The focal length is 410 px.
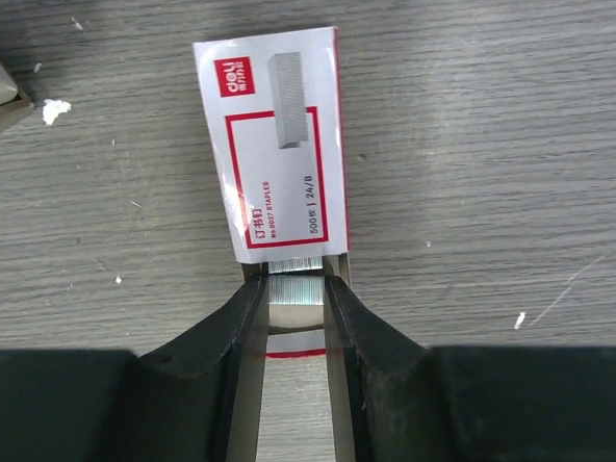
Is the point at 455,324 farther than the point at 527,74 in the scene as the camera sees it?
Yes

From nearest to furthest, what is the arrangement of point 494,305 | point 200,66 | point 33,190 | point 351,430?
point 351,430
point 200,66
point 33,190
point 494,305

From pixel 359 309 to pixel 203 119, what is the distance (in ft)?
0.25

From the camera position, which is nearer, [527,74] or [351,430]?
[351,430]

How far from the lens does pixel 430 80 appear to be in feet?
0.41

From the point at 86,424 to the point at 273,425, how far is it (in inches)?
6.88

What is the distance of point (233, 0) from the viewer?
4.54 inches

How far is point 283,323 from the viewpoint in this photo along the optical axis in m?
0.15

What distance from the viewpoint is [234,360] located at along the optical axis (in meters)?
0.08

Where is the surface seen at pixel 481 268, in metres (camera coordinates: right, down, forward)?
(0.065, 0.014, 0.154)

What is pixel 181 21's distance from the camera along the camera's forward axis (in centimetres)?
11.7

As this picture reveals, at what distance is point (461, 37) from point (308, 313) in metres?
0.10

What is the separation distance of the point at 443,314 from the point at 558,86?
0.09m

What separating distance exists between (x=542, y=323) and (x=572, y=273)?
2.4cm

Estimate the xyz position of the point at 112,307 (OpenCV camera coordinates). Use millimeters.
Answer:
(-77, 30, 159)

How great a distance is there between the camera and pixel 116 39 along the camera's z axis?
0.12 m

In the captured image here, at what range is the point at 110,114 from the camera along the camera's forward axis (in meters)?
0.13

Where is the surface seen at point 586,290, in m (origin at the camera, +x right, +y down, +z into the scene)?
(0.108, 0.023, 0.159)

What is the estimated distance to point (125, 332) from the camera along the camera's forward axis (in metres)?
0.16

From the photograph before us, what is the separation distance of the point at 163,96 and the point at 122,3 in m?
0.03

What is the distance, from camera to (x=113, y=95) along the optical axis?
0.13 metres

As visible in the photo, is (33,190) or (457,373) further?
(33,190)

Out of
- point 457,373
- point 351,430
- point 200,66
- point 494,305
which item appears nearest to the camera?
point 457,373
